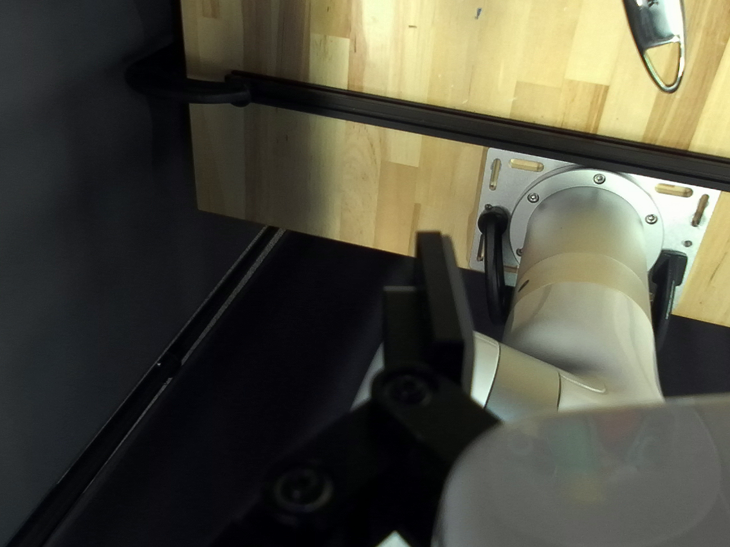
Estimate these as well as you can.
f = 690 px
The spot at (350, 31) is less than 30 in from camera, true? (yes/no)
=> yes
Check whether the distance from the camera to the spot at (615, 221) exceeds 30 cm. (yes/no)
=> yes
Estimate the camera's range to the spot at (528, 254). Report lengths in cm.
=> 50.7
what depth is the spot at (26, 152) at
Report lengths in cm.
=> 55.6
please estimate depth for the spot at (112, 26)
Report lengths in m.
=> 0.627
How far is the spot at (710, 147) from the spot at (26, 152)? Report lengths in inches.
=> 21.4
